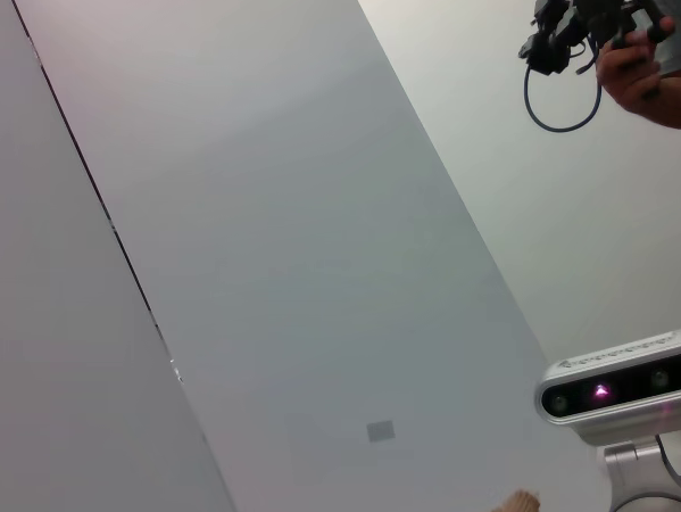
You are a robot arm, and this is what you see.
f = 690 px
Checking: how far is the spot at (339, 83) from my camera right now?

about 849 millimeters

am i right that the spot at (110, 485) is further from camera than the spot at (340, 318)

no

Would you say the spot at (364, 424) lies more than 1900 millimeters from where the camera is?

no

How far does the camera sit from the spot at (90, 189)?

about 914 millimeters

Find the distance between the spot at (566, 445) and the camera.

about 777 millimeters

